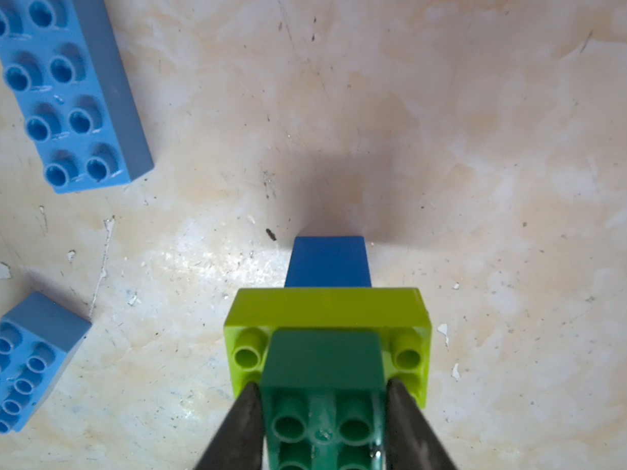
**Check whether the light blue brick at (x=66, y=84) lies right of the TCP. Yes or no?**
No

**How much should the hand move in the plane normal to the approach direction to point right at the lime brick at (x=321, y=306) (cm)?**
Left 0.1 centimeters; up 2.0 centimeters

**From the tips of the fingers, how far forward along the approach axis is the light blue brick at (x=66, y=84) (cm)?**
Roughly 5.8 centimeters

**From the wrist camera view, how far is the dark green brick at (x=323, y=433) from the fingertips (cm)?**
Roughly 1.3 centimeters

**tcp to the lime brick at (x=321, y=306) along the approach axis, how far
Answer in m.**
Roughly 0.013 meters

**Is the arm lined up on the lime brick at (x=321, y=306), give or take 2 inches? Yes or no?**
Yes

